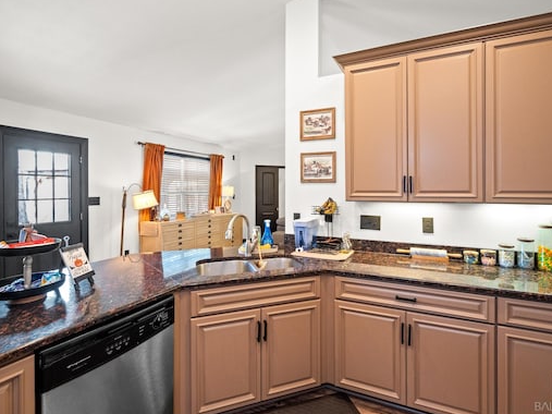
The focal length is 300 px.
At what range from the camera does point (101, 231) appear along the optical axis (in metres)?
4.80

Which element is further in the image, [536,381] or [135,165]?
[135,165]

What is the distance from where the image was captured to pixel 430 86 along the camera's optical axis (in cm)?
197

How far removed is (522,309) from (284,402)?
4.99 feet

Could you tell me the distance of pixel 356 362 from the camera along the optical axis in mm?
1938

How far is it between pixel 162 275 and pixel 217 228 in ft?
15.7

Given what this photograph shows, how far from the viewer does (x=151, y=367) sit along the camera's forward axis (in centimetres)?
156

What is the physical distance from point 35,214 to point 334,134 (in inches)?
151

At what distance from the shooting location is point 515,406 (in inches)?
59.6

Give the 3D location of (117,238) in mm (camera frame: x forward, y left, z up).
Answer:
(5063, 2573, -500)

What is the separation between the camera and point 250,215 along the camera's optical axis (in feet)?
26.0

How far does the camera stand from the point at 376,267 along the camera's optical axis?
198 cm

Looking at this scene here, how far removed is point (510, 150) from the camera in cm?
176

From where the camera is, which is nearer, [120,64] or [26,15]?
[26,15]

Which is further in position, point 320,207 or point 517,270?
point 320,207

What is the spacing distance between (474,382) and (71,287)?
2249mm

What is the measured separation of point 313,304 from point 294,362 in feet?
1.26

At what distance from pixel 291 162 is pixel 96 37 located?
2057mm

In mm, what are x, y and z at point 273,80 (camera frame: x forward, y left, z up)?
(4401, 18, 1888)

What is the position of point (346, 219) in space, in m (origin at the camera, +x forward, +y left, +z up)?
(2.54, -0.62, -0.11)

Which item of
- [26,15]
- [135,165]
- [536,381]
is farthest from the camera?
[135,165]

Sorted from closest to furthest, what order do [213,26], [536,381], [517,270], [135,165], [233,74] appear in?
[536,381] → [517,270] → [213,26] → [233,74] → [135,165]

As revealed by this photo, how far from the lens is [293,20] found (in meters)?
2.74
